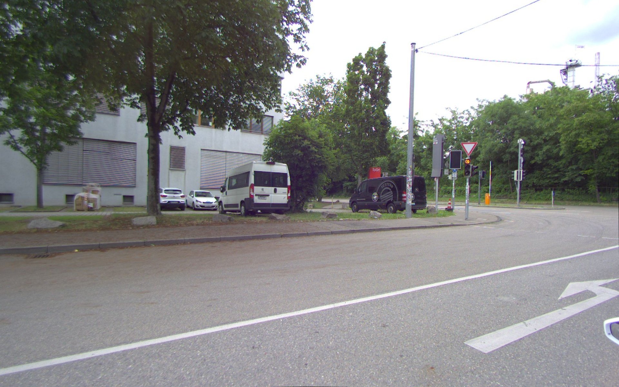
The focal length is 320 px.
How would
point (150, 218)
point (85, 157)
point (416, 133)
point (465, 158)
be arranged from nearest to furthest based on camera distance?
point (150, 218) → point (85, 157) → point (465, 158) → point (416, 133)

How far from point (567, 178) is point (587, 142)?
781cm

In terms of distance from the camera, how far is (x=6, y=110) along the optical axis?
1887cm

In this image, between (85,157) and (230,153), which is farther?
(230,153)

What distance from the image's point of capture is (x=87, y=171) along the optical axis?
24.0 metres

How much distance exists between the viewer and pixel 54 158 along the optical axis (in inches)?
903

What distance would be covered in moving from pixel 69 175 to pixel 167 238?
67.0ft

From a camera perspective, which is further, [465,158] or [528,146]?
[465,158]

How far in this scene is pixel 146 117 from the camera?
12.0 meters

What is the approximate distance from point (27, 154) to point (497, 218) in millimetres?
27861

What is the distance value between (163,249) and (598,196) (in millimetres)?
40519

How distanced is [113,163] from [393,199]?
21.4 metres

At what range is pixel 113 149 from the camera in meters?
24.9

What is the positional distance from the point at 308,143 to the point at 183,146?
1525cm

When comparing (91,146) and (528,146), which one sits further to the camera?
(528,146)

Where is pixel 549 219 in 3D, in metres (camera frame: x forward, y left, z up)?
(16.65, -12.49, -1.20)

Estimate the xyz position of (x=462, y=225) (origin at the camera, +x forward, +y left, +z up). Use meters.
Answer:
(14.15, -6.71, -1.26)

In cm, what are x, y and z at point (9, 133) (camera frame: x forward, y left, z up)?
(1905, 1812, 360)

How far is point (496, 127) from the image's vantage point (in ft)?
128

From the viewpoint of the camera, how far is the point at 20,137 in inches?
716

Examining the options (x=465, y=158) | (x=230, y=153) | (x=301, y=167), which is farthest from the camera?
(x=465, y=158)

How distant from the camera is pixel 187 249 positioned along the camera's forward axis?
7.72 m

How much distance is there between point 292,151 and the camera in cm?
1686
